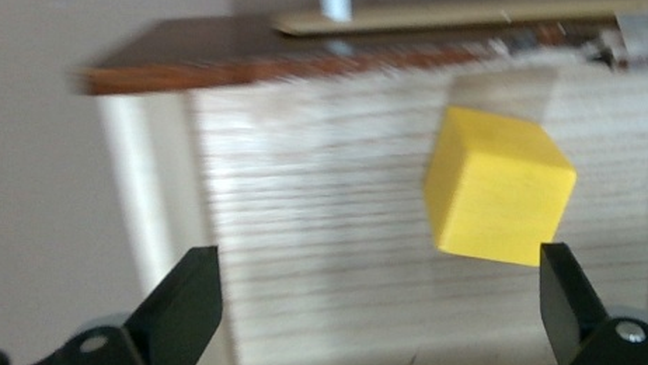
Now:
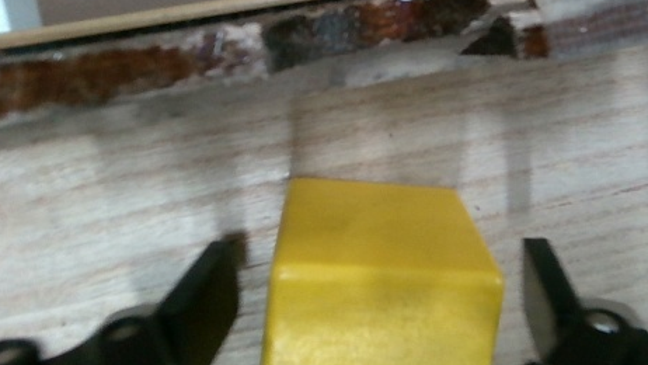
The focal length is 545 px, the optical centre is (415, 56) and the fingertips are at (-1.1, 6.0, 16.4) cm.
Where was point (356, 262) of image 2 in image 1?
[508, 156]
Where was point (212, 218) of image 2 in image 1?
[397, 123]
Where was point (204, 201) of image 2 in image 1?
[394, 113]
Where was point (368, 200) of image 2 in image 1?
[497, 123]
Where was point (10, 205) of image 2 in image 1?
[290, 103]
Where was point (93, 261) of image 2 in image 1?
[327, 139]
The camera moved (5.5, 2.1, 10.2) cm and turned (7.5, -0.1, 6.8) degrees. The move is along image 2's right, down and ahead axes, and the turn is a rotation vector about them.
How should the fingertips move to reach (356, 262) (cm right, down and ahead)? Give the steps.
In image 1: (508, 156)
Lens distortion: small
Without the rotation = (508, 156) rotated by (-7.5, 0.1, -6.8) degrees = (528, 220)
Disparity in x = 528 - 356 = 172 px
Pixels from centre = 528 - 415 = 113 px
Depth = (focal length * move right - pixels from centre * move ahead) / disparity = (545 * 5.5 - 113 * 10.2) / 172 = (2997.5 - 1152.6) / 172 = 1844.9 / 172 = 10.7 cm
Right of the camera = (x - centre x) * depth / focal length = (356 - 415) * 10.7 / 545 = -1.2 cm
Down from the camera = (y - centre y) * depth / focal length = (262 - 56) * 10.7 / 545 = 4.0 cm
From the fingertips = (right, down, depth) - fingertips = (-1.2, 4.0, 10.7) - (-1.1, 6.0, 16.4) = (-0.1, -2.0, -5.7) cm
If I closed now, would that point be between the fingertips? no
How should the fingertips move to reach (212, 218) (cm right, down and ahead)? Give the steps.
In image 1: (397, 123)
Lens distortion: small
Without the rotation = (397, 123) rotated by (-7.5, 0.1, -6.8) degrees = (410, 199)
Disparity in x = 410 - 212 = 198 px
Pixels from centre = 410 - 415 = -5 px
Depth = (focal length * move right - pixels from centre * move ahead) / disparity = (545 * 5.5 - (-5) * 10.2) / 198 = (2997.5 - (-51)) / 198 = 3048.5 / 198 = 15.4 cm
Right of the camera = (x - centre x) * depth / focal length = (212 - 415) * 15.4 / 545 = -5.7 cm
Down from the camera = (y - centre y) * depth / focal length = (218 - 56) * 15.4 / 545 = 4.6 cm
From the fingertips = (right, down, depth) - fingertips = (-5.7, 4.6, 15.4) - (-1.1, 6.0, 16.4) = (-4.6, -1.4, -1.0) cm
If I closed now, would that point be between the fingertips? maybe
